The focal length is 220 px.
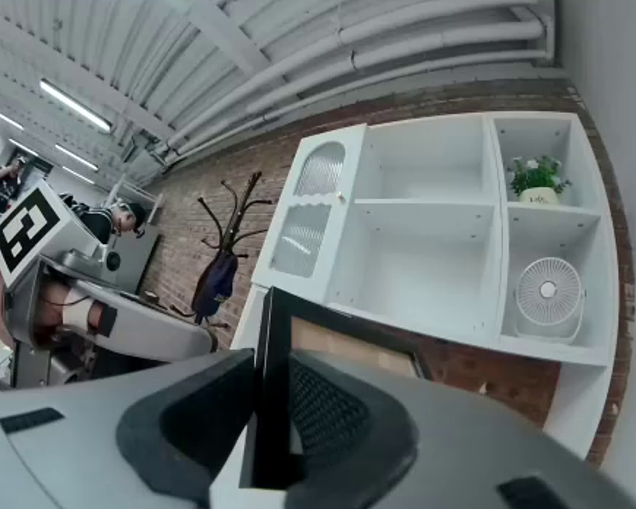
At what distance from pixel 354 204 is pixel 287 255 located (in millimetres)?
273

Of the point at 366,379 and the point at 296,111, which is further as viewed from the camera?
the point at 296,111

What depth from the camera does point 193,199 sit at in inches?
81.23

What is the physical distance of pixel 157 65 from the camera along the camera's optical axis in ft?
4.472

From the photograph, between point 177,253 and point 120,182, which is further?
point 120,182

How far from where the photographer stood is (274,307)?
0.131 meters

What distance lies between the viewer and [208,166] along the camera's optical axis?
2.176 metres

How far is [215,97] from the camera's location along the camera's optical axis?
179.8 cm

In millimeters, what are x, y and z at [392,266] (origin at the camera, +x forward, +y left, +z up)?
(797, -269, -45)

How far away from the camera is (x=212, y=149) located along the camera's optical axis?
2.200 meters

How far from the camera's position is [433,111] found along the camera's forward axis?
1.017 meters

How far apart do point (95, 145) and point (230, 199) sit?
3739 millimetres

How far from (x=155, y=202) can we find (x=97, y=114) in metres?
1.478

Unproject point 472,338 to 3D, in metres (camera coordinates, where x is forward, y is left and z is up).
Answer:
(0.417, -0.329, -0.174)

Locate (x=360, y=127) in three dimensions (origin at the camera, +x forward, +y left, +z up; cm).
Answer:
(74.9, -16.7, 45.9)

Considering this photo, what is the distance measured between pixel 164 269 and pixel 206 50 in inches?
82.66

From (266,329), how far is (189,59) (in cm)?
244.3

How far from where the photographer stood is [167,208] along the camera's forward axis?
7.939ft

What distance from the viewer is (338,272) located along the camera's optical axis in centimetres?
65.0

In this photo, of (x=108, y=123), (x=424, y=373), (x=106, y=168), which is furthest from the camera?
(x=106, y=168)

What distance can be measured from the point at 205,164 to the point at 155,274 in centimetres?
138.7

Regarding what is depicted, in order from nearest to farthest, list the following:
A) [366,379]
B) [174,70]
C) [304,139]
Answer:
1. [366,379]
2. [304,139]
3. [174,70]

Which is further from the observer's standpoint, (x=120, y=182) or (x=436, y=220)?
(x=120, y=182)
